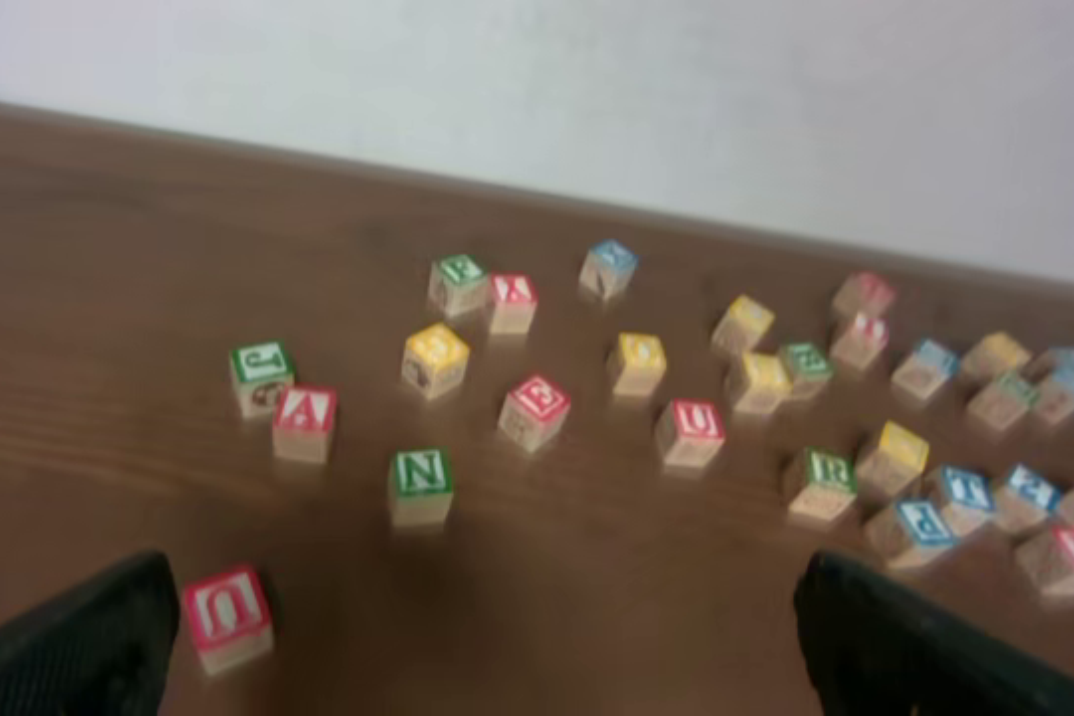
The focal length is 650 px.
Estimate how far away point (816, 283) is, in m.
0.587
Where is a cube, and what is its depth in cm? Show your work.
Position in the image: (225, 603)
Edges: (214, 578), (244, 660)
Apparent size = sqrt((244 - 214)^2 + (660 - 578)^2) = 87 px
Real size ≈ 3.9 cm
Depth = focal length * real size / apparent size = 650 * 3.9 / 87 = 29.1 cm
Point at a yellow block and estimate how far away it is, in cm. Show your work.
Position in the image: (901, 444)
Edges: (881, 432), (925, 458)
Apparent size = sqrt((925 - 881)^2 + (458 - 432)^2) = 51 px
Real size ≈ 3.2 cm
Depth = focal length * real size / apparent size = 650 * 3.2 / 51 = 40.8 cm
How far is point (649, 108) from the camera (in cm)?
54.8
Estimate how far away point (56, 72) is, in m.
0.531
